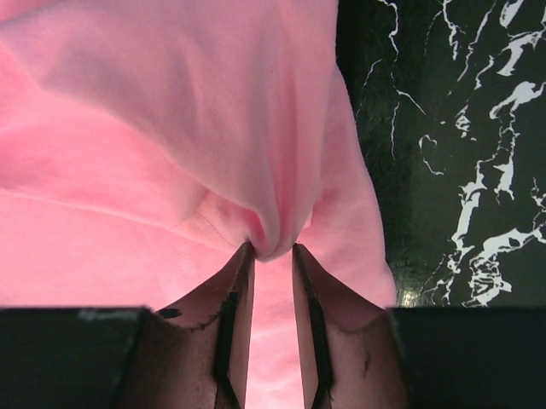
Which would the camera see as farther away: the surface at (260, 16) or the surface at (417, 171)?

Looking at the surface at (260, 16) and the surface at (417, 171), the one further back is the surface at (417, 171).

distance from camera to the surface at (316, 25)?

The range from the camera to the surface at (316, 25) is 12.4 cm.

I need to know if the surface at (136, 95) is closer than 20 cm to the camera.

Yes

